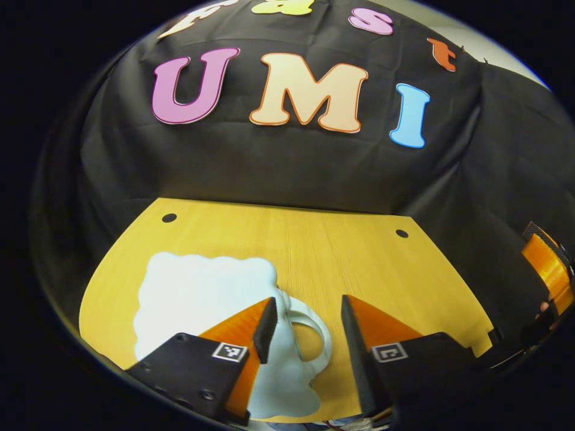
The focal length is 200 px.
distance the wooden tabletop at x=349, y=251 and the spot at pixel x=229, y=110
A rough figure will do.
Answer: I'd say 0.60 m.
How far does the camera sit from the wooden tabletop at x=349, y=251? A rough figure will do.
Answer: The camera is 0.54 m from the wooden tabletop at x=349, y=251.
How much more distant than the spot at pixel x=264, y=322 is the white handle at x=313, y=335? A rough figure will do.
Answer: Just about 0.20 m.
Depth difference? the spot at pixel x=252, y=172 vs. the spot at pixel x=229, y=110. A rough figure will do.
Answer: Around 0.14 m, I think.
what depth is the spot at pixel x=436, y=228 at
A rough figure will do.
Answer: 0.72 m.
